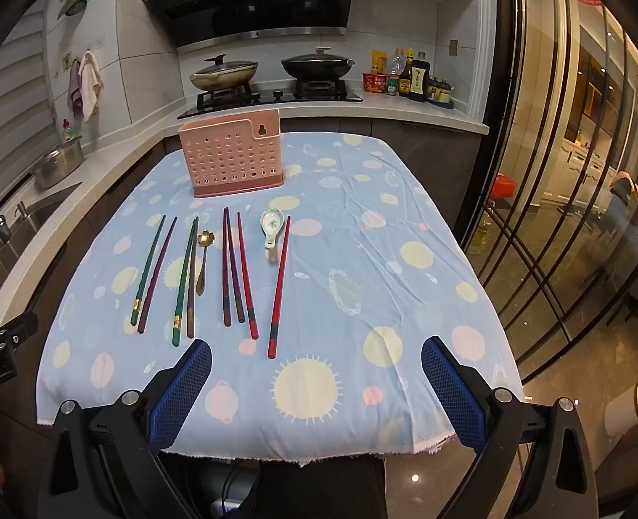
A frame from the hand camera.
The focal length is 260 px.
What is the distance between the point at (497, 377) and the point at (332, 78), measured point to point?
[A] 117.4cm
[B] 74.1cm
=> [A]
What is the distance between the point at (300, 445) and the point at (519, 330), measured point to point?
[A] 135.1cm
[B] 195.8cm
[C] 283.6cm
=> [A]
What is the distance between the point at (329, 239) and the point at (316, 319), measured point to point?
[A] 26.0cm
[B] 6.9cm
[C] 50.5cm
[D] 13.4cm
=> [D]
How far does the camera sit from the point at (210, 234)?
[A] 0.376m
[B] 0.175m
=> [A]
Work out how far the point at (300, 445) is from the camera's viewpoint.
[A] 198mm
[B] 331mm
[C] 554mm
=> [A]
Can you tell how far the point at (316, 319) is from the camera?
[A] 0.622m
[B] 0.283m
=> [B]
